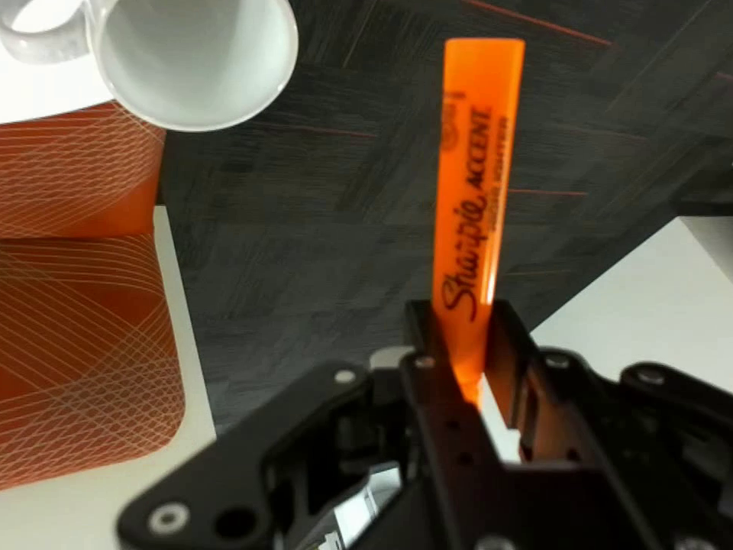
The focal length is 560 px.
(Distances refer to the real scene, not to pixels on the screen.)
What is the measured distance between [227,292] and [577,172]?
4.866ft

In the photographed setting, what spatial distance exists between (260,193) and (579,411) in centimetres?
161.8

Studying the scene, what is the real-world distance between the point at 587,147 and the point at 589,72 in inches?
18.25

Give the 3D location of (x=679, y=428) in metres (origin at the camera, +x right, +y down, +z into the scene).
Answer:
(0.063, 0.031, 0.114)

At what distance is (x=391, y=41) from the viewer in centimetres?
133.4

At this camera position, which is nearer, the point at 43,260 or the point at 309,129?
the point at 43,260

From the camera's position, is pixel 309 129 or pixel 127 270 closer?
pixel 127 270

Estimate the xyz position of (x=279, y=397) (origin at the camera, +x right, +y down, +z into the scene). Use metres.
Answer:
(-0.018, 0.025, 0.113)

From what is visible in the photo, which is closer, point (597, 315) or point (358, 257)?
point (358, 257)

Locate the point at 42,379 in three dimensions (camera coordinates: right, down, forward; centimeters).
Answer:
(-44.7, 14.4, 76.3)

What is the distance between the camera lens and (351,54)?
4.344ft

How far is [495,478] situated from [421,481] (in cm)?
1.2

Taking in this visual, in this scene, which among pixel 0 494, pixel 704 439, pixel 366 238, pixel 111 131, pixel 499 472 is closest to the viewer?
pixel 499 472

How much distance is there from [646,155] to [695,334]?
3.599 ft

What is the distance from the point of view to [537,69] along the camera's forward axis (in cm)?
164.1

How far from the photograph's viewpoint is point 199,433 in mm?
996

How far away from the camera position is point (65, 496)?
0.866m

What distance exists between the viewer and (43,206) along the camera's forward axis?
0.782m

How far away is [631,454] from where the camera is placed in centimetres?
9.1

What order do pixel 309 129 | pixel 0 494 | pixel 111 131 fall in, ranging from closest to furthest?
pixel 111 131
pixel 0 494
pixel 309 129

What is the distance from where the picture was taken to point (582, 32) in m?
1.567

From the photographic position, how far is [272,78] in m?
0.287

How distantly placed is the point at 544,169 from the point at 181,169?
4.570ft
